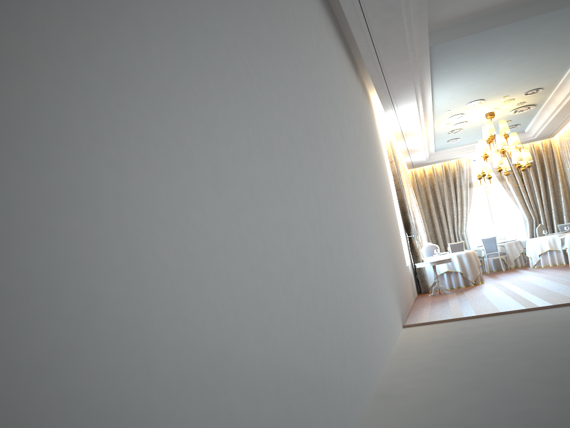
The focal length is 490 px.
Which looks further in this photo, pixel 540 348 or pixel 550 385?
pixel 540 348

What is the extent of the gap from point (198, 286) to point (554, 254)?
47.4 feet

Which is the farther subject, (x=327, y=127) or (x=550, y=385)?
(x=327, y=127)

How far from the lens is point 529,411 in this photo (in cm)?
299

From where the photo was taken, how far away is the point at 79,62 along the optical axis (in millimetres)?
1222

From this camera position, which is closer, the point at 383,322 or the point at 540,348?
the point at 540,348

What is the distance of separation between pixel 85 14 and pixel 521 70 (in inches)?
422

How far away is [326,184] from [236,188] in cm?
194

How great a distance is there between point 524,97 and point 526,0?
5.11 meters

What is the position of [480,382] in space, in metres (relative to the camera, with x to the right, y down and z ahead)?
(1.50, 1.29, 3.79)

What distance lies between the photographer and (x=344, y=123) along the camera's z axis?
571 cm

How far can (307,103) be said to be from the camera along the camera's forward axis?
3.85 m

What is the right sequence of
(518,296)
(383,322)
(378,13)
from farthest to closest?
1. (518,296)
2. (378,13)
3. (383,322)

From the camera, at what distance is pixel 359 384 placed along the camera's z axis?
11.7 ft

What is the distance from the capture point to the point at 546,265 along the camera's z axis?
13.9m

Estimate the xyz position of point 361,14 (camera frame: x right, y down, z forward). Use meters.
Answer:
(0.96, -2.51, 6.20)

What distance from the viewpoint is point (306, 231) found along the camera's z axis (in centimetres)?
301

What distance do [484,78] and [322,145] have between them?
7659 millimetres

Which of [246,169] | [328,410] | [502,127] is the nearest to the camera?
[246,169]

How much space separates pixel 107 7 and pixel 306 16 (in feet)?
11.8

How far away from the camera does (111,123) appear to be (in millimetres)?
1298

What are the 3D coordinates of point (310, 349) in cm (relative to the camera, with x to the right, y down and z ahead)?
(13, 71, 259)

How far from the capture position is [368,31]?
6.72 metres
